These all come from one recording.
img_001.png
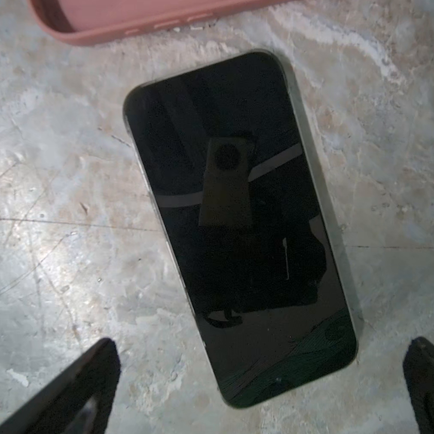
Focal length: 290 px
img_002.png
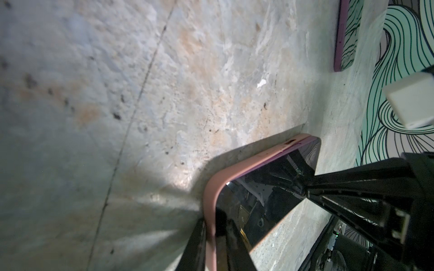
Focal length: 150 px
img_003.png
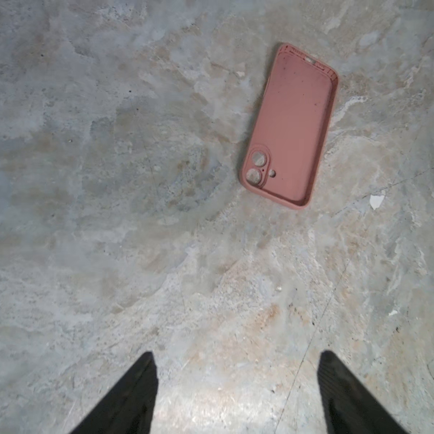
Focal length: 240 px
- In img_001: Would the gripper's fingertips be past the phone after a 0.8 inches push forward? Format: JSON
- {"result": false}
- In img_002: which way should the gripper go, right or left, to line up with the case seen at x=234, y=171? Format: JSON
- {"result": "right"}
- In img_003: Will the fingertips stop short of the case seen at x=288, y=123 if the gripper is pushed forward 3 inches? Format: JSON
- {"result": true}
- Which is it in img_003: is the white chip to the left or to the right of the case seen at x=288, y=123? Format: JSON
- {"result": "right"}
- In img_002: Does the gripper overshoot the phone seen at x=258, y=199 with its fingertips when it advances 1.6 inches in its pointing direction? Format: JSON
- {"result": true}
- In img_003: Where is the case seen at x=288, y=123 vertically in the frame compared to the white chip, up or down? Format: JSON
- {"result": "up"}
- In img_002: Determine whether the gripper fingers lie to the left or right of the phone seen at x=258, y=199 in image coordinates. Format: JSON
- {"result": "left"}
